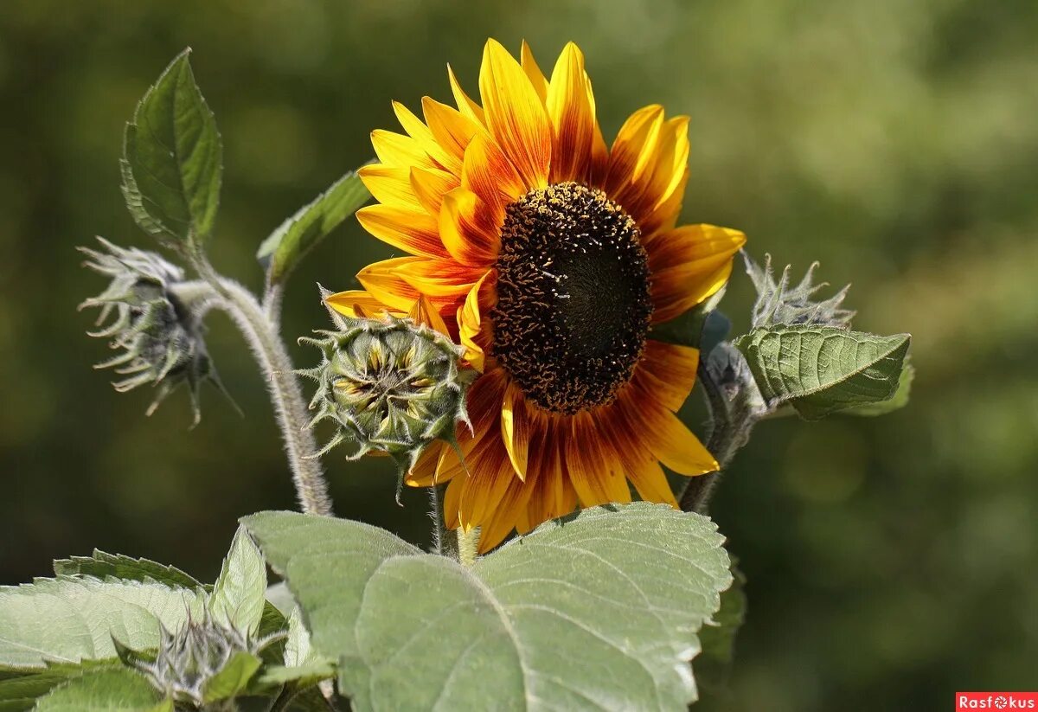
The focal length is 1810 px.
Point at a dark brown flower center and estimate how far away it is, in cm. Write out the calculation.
Location: (570, 297)
Edges: (567, 182), (570, 413)
Size in pixels = sqrt((570 - 567)^2 + (413 - 182)^2) = 231 px
Real size ≈ 6.6 cm
Depth = focal length * real size / size in pixels = 1810 * 6.6 / 231 = 51.7 cm
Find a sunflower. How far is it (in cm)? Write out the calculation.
Location: (547, 289)
Edges: (497, 43), (585, 504)
Size in pixels = sqrt((585 - 497)^2 + (504 - 43)^2) = 469 px
Real size ≈ 13.3 cm
Depth = focal length * real size / size in pixels = 1810 * 13.3 / 469 = 51.3 cm
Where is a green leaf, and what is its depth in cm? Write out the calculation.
Location: (172, 159)
Edges: (172, 61), (175, 246)
Size in pixels = sqrt((175 - 172)^2 + (246 - 61)^2) = 185 px
Real size ≈ 5.5 cm
Depth = focal length * real size / size in pixels = 1810 * 5.5 / 185 = 53.8 cm
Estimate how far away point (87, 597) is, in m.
0.457
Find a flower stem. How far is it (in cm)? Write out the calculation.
Location: (278, 388)
Edges: (203, 258), (328, 515)
Size in pixels = sqrt((328 - 203)^2 + (515 - 258)^2) = 286 px
Real size ≈ 8.2 cm
Depth = focal length * real size / size in pixels = 1810 * 8.2 / 286 = 51.9 cm
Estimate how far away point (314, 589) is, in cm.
41.3
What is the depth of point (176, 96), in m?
0.537
